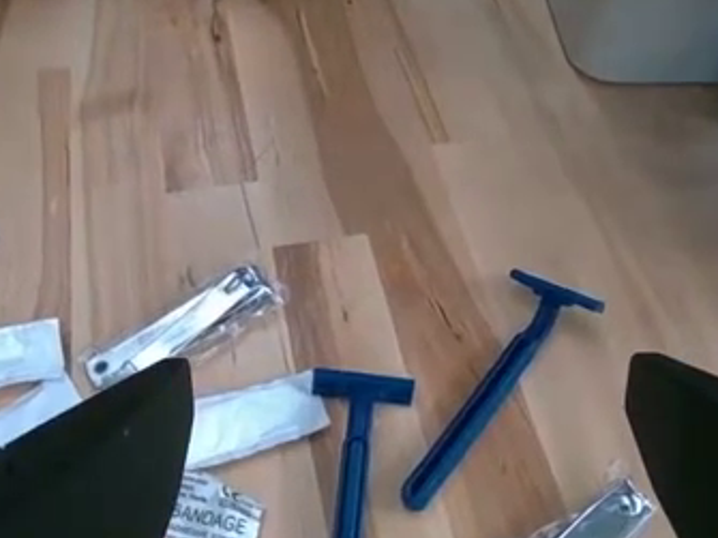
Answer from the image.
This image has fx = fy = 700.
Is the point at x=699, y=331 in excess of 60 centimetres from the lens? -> Nope.
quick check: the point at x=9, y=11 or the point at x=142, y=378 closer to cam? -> The point at x=142, y=378.
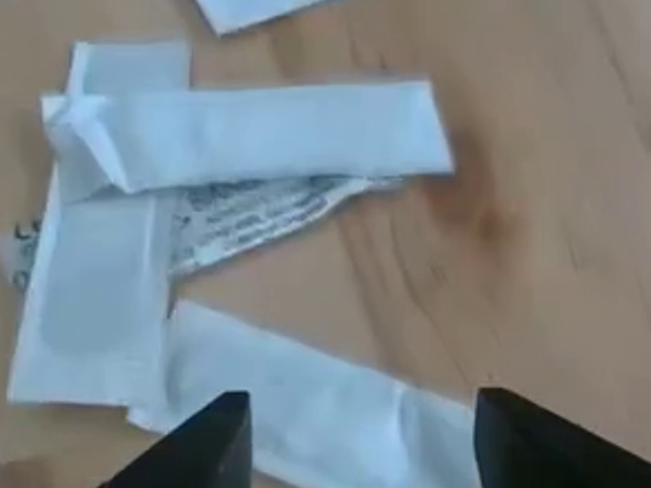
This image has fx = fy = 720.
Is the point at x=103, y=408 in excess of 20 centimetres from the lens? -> Nope.
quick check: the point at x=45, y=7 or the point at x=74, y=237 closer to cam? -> The point at x=74, y=237.
